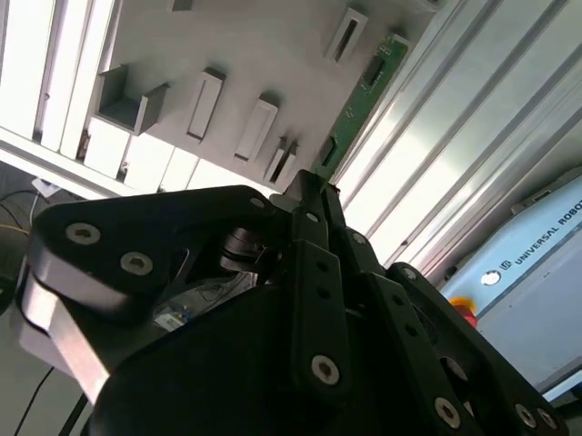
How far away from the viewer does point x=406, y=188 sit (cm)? 33.4
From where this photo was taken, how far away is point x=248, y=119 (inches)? 11.5
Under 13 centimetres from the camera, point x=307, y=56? no
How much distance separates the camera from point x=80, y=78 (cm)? 29.7
